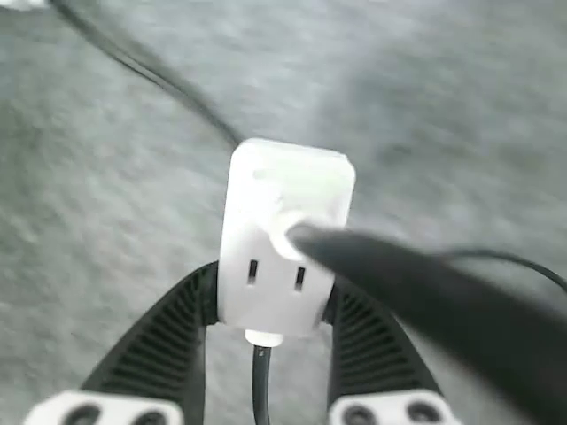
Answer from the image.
Does the white two-slot outlet socket block at (273, 299) or the spot at pixel (21, 85) sit farther from the camera? Use a full sentence. -> Out of the white two-slot outlet socket block at (273, 299) and the spot at pixel (21, 85), the one further from the camera is the spot at pixel (21, 85).
Straight-line distance, the spot at pixel (21, 85) to the white two-slot outlet socket block at (273, 299)? Use a full sentence. -> The spot at pixel (21, 85) and the white two-slot outlet socket block at (273, 299) are 147 mm apart.
Compare the spot at pixel (213, 370) with the spot at pixel (353, 128): which one is closer to the camera? Use a full sentence. -> The nearer to the camera, of the spot at pixel (213, 370) and the spot at pixel (353, 128), is the spot at pixel (353, 128).
Based on this photo, what's the distance between the spot at pixel (125, 135) and the spot at pixel (213, 370)? Use a full sentence. -> A straight line from the spot at pixel (125, 135) to the spot at pixel (213, 370) would be 126 mm long.
Depth of the spot at pixel (333, 98) from the viewer? Tell me briefly. -> The depth of the spot at pixel (333, 98) is 169 mm.
What's the depth to the spot at pixel (125, 135)? Use a full sentence. -> The spot at pixel (125, 135) appears at a camera distance of 176 mm.
